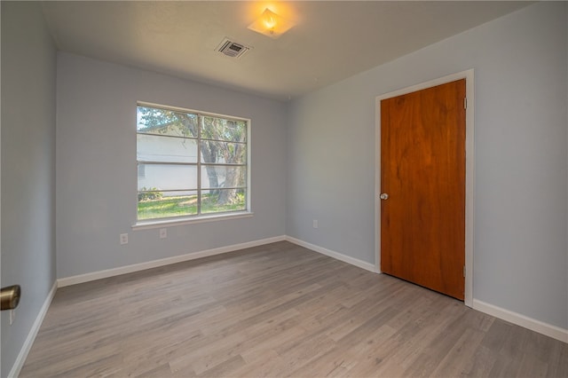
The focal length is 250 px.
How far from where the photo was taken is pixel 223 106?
376cm

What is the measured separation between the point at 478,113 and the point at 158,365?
10.3 ft

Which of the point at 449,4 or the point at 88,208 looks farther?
the point at 88,208

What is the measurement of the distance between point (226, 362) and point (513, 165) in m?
2.61

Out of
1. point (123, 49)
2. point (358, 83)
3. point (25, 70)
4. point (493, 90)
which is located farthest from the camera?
point (358, 83)

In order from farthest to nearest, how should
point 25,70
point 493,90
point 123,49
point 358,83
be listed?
point 358,83 → point 123,49 → point 493,90 → point 25,70

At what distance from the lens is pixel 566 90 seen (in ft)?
5.73

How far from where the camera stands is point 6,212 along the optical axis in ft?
4.46

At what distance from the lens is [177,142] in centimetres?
345

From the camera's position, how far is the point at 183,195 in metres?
3.54

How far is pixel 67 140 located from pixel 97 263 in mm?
1403

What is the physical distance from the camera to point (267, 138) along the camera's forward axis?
168 inches

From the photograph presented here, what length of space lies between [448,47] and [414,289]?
243 cm

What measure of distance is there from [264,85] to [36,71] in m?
2.44

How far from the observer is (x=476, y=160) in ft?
7.18

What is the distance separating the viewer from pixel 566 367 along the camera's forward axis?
1.53m

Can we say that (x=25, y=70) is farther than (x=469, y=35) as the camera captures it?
No

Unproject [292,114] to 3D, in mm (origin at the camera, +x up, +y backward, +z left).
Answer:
(1322, -4340, -149)

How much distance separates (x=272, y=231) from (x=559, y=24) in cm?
392

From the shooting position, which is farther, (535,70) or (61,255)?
(61,255)

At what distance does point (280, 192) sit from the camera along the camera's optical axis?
4.48m

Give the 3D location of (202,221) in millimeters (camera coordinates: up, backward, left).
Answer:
(-475, -3607, 1190)

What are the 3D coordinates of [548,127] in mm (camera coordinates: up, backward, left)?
(456, -1820, -1959)
